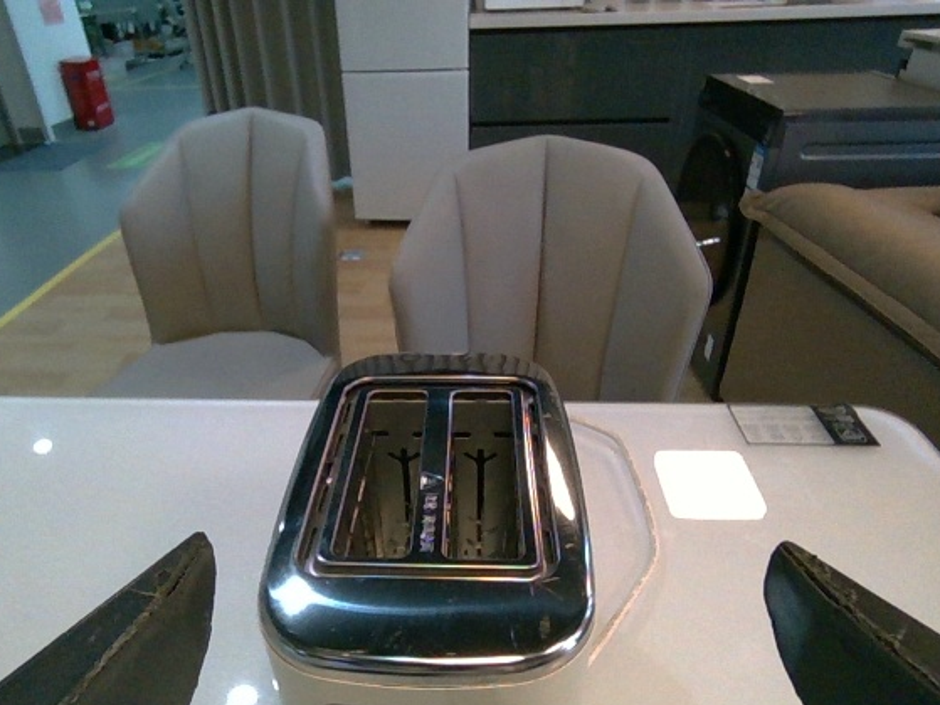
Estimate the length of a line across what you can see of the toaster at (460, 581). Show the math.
True size ≈ 14.8 cm
Endpoints: (261, 581), (592, 581)
Size in the image = 592 − 261 = 331 px
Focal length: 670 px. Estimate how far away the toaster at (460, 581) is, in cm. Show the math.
Distance = focal length × true size ÷ size in the image = 670 × 14.8 ÷ 331 = 30.0 cm
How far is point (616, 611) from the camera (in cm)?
52.1
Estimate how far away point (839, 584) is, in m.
0.088
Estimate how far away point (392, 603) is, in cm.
28.5
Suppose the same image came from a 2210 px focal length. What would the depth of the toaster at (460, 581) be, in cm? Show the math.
Distance = focal length × true size ÷ size in the image = 2210 × 14.8 ÷ 331 = 98.8 cm
